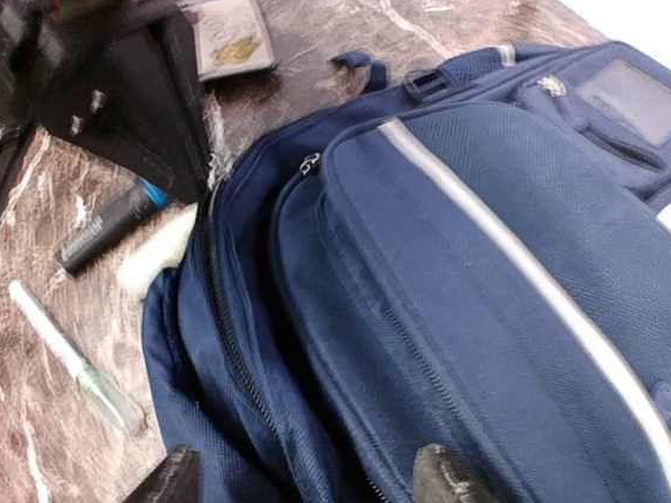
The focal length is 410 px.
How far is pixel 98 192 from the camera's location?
25.4 centimetres

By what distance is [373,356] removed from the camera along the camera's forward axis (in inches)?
5.09

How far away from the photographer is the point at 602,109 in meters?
0.237

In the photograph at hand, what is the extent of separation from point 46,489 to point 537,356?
0.226 m

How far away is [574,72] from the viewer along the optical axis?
0.258m

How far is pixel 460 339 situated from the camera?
0.403 feet

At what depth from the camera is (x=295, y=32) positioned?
0.383m

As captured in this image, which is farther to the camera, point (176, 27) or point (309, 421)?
point (176, 27)

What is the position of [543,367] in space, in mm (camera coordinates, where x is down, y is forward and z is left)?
(36, 114, -67)

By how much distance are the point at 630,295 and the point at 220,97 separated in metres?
0.315

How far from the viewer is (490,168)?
18.0 cm

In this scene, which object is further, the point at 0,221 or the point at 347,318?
the point at 0,221

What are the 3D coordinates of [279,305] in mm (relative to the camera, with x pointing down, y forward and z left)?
(20, 148, 21)

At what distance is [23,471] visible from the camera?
0.144m

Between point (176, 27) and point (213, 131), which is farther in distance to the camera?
point (213, 131)

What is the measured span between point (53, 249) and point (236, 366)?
190mm

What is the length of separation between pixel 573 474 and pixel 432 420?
4.8 centimetres

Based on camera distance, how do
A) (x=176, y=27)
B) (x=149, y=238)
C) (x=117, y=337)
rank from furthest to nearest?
(x=149, y=238) → (x=117, y=337) → (x=176, y=27)

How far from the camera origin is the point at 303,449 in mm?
109

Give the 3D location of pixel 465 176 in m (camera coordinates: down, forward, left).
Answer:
(-0.034, 0.175, -0.059)

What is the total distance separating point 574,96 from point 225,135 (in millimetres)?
258

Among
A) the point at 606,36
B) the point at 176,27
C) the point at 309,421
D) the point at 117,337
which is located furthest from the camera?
the point at 606,36
